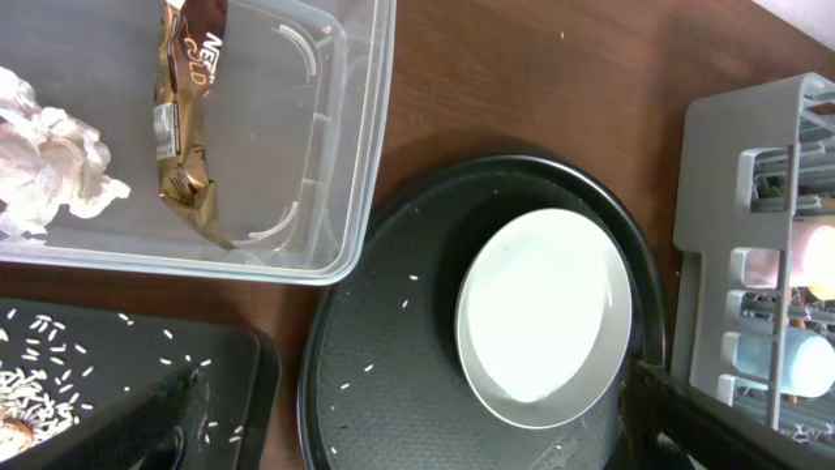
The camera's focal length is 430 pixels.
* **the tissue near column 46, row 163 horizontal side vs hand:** Left
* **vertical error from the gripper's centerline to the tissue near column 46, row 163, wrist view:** 0.014 metres up
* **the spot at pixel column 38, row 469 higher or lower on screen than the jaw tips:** Lower
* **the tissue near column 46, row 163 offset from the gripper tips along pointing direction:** 0.127 metres
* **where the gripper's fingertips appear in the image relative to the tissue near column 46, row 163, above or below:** Below
